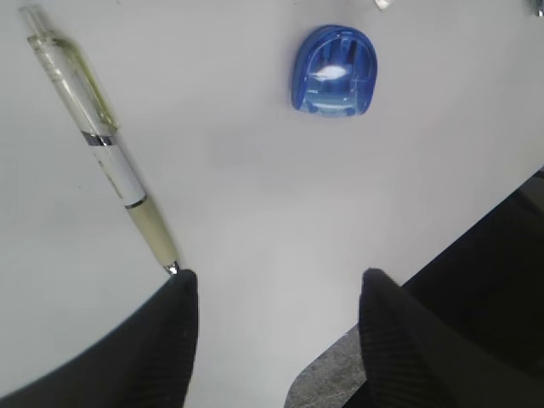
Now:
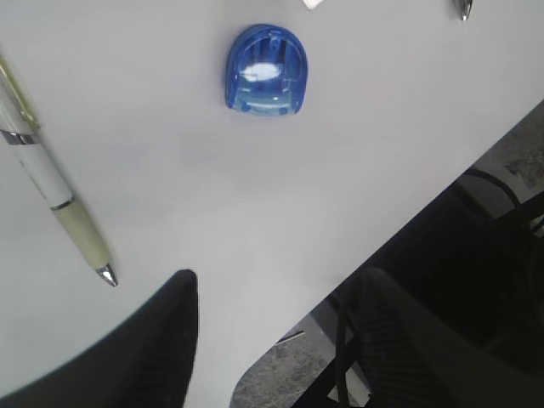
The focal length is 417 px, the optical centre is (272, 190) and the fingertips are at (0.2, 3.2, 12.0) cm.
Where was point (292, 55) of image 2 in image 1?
[362, 55]
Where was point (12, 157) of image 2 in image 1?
[91, 157]
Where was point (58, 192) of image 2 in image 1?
[132, 191]
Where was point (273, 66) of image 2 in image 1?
[342, 67]
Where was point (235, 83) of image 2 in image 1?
[303, 85]
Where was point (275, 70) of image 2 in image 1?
[343, 71]
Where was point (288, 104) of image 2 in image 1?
[354, 104]
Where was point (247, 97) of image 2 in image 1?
[314, 98]
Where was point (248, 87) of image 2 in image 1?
[316, 88]
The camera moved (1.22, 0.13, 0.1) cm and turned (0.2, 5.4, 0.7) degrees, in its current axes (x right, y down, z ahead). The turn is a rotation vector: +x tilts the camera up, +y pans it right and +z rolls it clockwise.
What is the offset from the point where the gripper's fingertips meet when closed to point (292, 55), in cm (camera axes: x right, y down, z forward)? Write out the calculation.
In image 1: (362, 55)
Lens distortion: small
Without the rotation = (362, 55) rotated by (-0.2, -5.4, -0.7) degrees = (320, 58)
Shift in x = 320 - 292 = 28 px
Pixels from centre = 320 - 272 = 48 px
Depth = (focal length × move right - pixels from centre × move ahead) / shift = (417 × 1.22 - 48 × 0.1) / 28 = (508.74 - 4.8) / 28 = 503.94 / 28 = 18.0 cm
Right of the camera = (x - centre x) × depth / focal length = (292 - 272) × 18.0 / 417 = 0.9 cm
Down from the camera = (y - centre y) × depth / focal length = (55 - 190) × 18.0 / 417 = -5.8 cm
Offset = (right, down, depth) - fingertips = (0.9, -5.8, 18.0) - (0.2, 3.2, 12.0) = (0.7, -9.0, 6.0) cm
Between the fingers? no
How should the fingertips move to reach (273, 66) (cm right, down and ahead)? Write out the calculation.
In image 1: (342, 67)
Lens distortion: small
Without the rotation = (342, 67) rotated by (-0.2, -5.4, -0.7) degrees = (301, 69)
Shift in x = 301 - 273 = 28 px
Pixels from centre = 301 - 272 = 29 px
Depth = (focal length × move right - pixels from centre × move ahead) / shift = (417 × 1.22 - 29 × 0.1) / 28 = (508.74 - 2.9) / 28 = 505.84 / 28 = 18.1 cm
Right of the camera = (x - centre x) × depth / focal length = (273 - 272) × 18.1 / 417 = 0.0 cm
Down from the camera = (y - centre y) × depth / focal length = (66 - 190) × 18.1 / 417 = -5.4 cm
Offset = (right, down, depth) - fingertips = (0.0, -5.4, 18.1) - (0.2, 3.2, 12.0) = (-0.2, -8.6, 6.1) cm
Between the fingers? no
